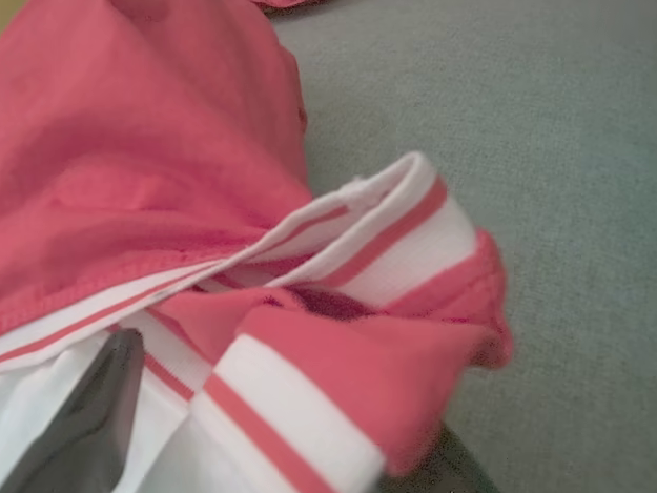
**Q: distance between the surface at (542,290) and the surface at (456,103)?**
Straight line: 12.4 centimetres.

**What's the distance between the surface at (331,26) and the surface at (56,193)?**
About 26.7 centimetres.

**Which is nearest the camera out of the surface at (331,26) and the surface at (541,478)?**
The surface at (541,478) is closer.

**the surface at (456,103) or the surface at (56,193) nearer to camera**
The surface at (56,193), I think.

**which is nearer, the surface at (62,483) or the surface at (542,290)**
The nearer one is the surface at (62,483).

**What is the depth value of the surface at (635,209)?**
Around 19.9 centimetres.

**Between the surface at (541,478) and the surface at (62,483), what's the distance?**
Roughly 11.1 centimetres.

